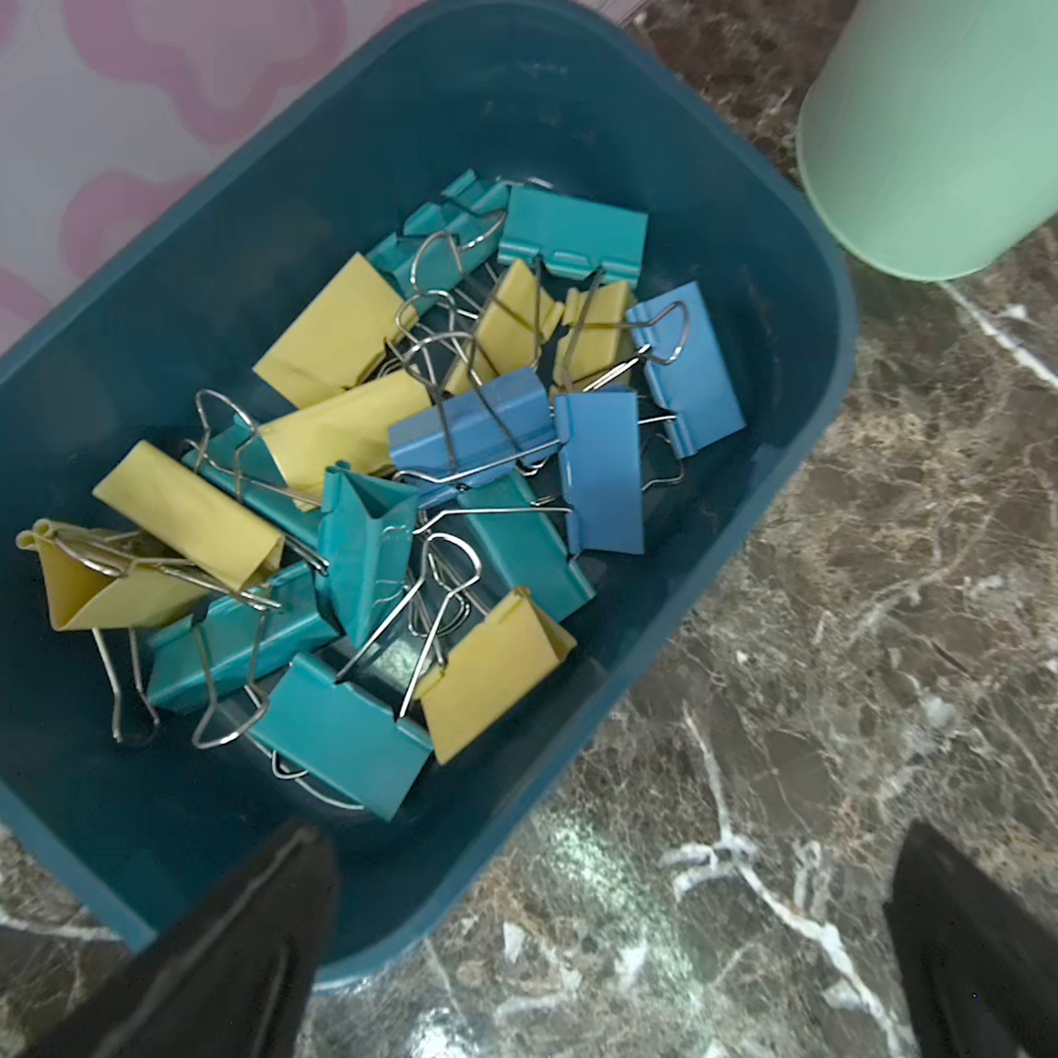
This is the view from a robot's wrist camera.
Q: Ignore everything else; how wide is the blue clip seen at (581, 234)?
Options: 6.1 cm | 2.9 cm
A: 2.9 cm
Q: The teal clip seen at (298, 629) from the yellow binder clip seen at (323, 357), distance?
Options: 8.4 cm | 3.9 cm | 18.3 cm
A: 8.4 cm
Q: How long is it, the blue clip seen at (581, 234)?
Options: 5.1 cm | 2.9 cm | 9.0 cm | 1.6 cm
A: 5.1 cm
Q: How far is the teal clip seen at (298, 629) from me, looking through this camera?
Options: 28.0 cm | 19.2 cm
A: 19.2 cm
